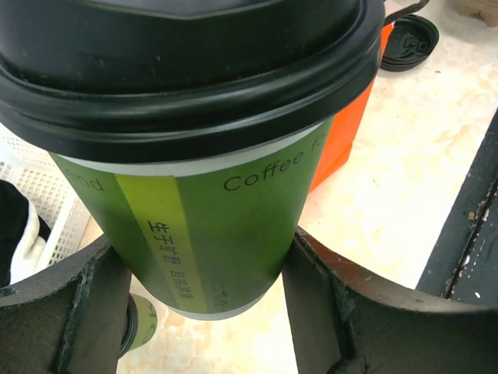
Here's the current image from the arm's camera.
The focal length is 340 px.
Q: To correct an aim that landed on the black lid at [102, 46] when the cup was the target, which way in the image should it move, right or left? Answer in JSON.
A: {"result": "right"}
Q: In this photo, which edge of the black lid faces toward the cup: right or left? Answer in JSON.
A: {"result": "right"}
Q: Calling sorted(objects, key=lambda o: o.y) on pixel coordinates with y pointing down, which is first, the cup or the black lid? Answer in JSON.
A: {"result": "the black lid"}
